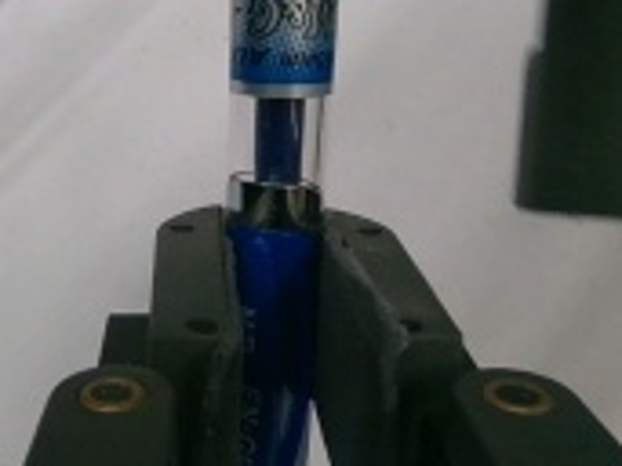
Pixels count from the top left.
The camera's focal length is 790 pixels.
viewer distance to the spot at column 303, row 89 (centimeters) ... 10.2
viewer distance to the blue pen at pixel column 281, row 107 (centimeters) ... 10.3
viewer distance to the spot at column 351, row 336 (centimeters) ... 9.5
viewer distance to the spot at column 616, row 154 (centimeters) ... 7.5
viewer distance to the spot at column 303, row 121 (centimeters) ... 10.5
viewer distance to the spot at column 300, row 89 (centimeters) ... 10.2
